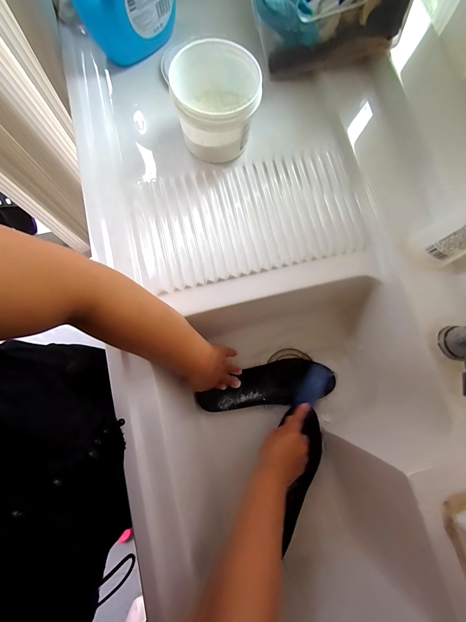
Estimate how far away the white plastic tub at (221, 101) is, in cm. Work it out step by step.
Opposite edges: (214, 37), (214, 164)
Actual size: about 19.2 cm
Apparent size = 164 - 37 = 127 px
Focal length: about 280 px
Distance from the camera = focal length * actual size / apparent size = 280 * 19.2 / 127 = 42.3 cm
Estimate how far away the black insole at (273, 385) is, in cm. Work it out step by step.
Opposite edges: (195, 394), (335, 381)
Actual size: about 28.3 cm
Apparent size = sqrt((335 - 195)^2 + (394 - 381)^2) = 141 px
Distance from the camera = focal length * actual size / apparent size = 280 * 28.3 / 141 = 56.2 cm
